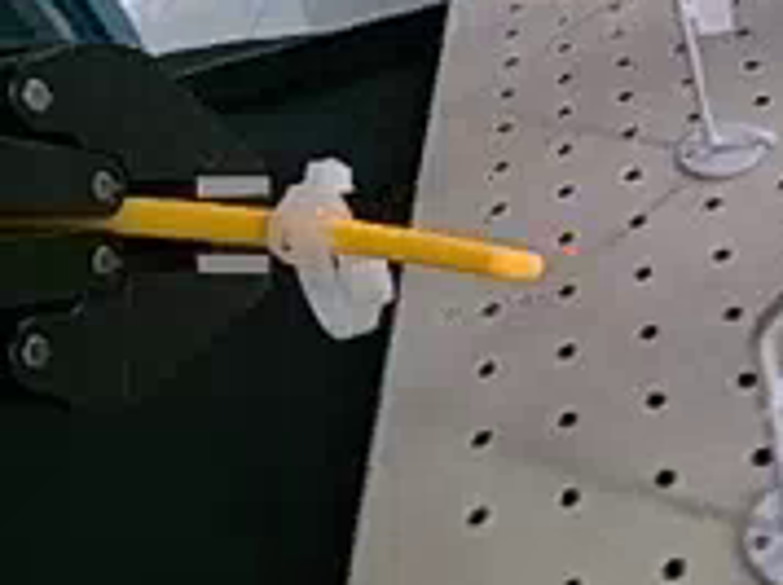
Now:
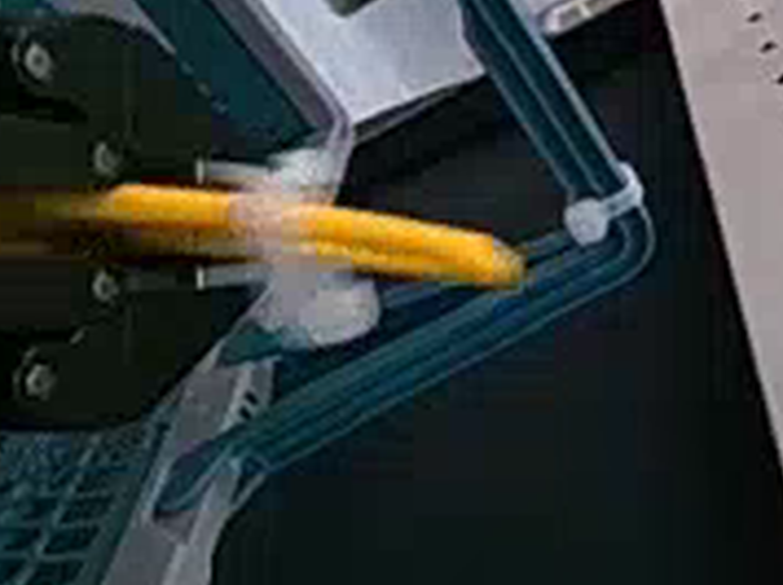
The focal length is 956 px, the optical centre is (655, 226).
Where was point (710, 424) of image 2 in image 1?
[349, 409]
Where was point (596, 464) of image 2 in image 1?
[255, 423]
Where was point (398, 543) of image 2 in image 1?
[81, 458]
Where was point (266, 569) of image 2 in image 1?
out of view
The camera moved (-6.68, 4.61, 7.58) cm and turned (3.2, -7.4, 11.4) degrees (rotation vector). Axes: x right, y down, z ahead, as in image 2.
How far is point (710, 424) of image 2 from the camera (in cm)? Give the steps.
Match in image 1: (349, 409)
Lens distortion: small
Without the rotation = (349, 409) rotated by (-3.2, 7.4, -11.4) degrees = (523, 503)
Disparity in x = 523 - 710 = -187 px
Pixels from centre = 523 - 655 = -132 px
Depth = (focal length * move right - pixels from centre * move ahead) / disparity = (956 * (-6.68) - (-132) * 7.58) / (-187) = (-6386.08 - (-1000.56)) / (-187) = -5385.52 / (-187) = 28.8 cm
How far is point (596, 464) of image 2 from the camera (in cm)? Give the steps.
Match in image 1: (255, 423)
Lens distortion: small
Without the rotation = (255, 423) rotated by (-3.2, 7.4, -11.4) degrees = (438, 531)
Disparity in x = 438 - 596 = -158 px
Pixels from centre = 438 - 655 = -217 px
Depth = (focal length * move right - pixels from centre * move ahead) / disparity = (956 * (-6.68) - (-217) * 7.58) / (-158) = (-6386.08 - (-1644.86)) / (-158) = -4741.22 / (-158) = 30.0 cm
